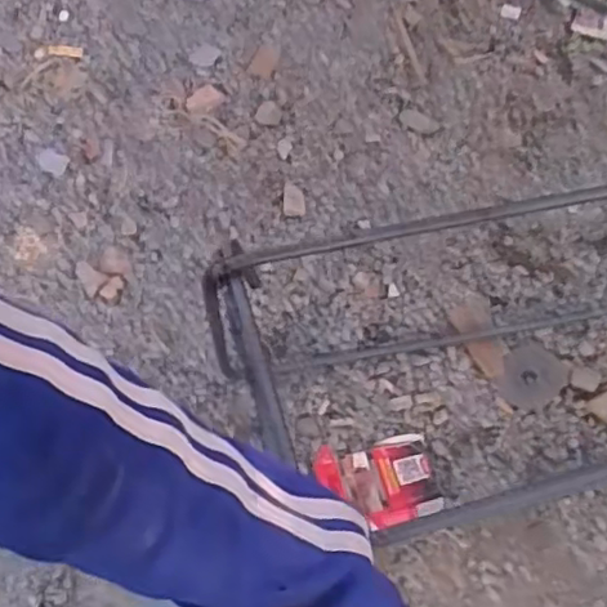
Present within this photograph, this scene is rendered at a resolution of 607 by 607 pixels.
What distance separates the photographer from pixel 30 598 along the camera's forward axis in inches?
27.86

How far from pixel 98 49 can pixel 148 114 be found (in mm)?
121

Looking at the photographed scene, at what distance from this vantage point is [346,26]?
1002 millimetres

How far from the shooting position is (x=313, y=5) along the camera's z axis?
3.336 feet

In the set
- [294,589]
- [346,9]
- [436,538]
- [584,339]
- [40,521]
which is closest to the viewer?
[40,521]

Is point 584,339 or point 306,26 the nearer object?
point 584,339

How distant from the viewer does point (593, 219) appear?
887mm

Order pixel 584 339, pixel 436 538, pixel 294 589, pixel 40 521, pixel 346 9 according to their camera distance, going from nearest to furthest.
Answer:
pixel 40 521 < pixel 294 589 < pixel 436 538 < pixel 584 339 < pixel 346 9

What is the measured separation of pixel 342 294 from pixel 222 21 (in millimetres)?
407

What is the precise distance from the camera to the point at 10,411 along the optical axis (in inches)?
11.63

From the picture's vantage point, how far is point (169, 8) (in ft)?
3.30

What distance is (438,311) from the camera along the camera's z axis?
82.8 cm

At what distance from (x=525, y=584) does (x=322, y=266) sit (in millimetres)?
375

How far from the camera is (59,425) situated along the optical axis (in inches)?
12.11

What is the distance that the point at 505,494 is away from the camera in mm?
759

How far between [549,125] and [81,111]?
55.4 centimetres

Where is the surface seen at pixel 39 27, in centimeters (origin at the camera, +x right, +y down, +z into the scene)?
(-32.7, -34.1, 98.3)

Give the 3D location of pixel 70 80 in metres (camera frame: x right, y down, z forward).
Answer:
(-0.279, -0.266, 0.948)

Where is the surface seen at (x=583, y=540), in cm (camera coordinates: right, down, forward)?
(26.3, 22.3, 73.9)

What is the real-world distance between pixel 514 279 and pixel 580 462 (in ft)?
0.67

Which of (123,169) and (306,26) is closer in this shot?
(123,169)

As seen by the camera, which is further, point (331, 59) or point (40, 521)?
point (331, 59)

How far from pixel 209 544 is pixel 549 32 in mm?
874
